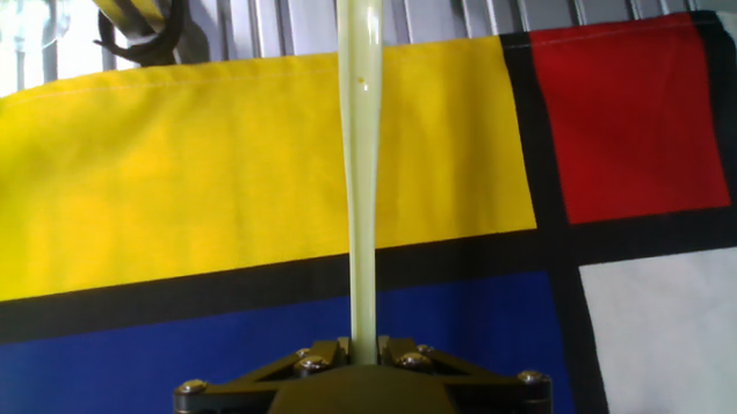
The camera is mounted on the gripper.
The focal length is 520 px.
Along the camera's viewing axis, the spot at pixel (149, 295) is 340 millimetres out.
From the viewpoint of this photo, the spot at pixel (470, 50) is 341 millimetres away.
The photo places the spot at pixel (514, 285) at a depth of 337 millimetres.
The photo places the spot at pixel (392, 92) at a depth of 341 millimetres.
Along the camera's viewing axis, the spot at pixel (330, 152) is 341 millimetres out.
In camera coordinates, the spot at pixel (460, 222) has a depth of 339 millimetres.
